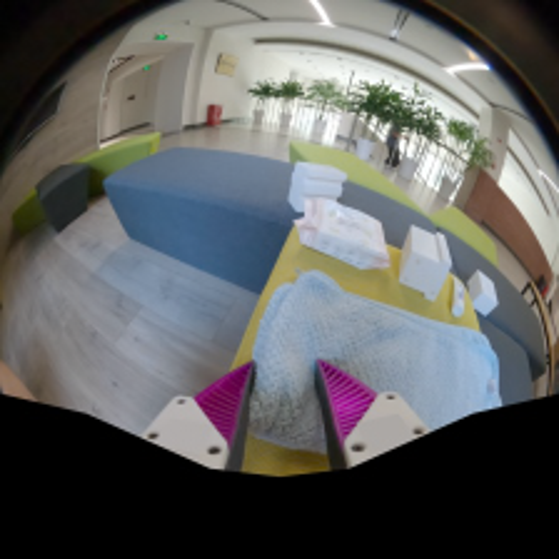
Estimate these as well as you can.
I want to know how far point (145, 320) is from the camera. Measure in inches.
25.1
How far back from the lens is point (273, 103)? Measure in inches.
185.1
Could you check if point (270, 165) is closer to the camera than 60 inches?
yes
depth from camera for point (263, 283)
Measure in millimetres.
712
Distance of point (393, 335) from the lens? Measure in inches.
8.4
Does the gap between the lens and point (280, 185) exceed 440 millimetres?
yes
